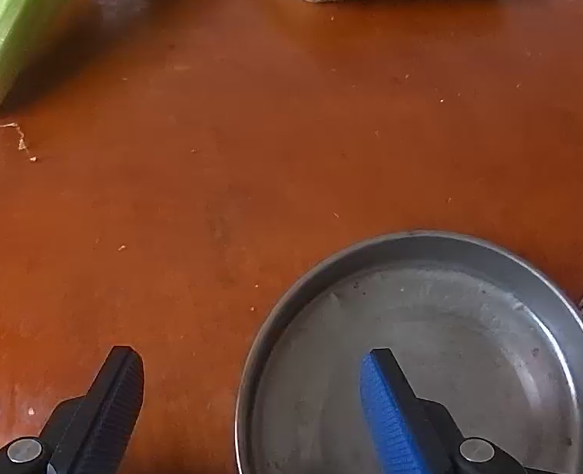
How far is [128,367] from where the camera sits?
10.6 cm

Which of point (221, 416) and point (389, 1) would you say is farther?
point (389, 1)

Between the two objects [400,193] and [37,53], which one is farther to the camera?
[37,53]

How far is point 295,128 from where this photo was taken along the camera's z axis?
0.229 m

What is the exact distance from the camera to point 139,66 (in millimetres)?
247

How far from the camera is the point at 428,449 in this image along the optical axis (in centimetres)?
8.0

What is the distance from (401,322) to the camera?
0.580 feet

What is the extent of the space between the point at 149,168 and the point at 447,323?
0.479 feet

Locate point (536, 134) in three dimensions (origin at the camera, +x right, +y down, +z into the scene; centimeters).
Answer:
(14.4, -5.9, 24.6)

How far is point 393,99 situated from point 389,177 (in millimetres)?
57

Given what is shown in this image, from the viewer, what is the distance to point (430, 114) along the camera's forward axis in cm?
24.3

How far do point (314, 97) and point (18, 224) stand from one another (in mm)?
161

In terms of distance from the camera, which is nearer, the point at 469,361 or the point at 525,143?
the point at 469,361

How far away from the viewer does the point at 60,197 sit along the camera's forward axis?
0.647ft

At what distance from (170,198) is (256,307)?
0.063 meters

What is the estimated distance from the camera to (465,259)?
0.179 meters

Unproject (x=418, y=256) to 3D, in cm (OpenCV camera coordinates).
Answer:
(4.9, 0.8, 18.0)
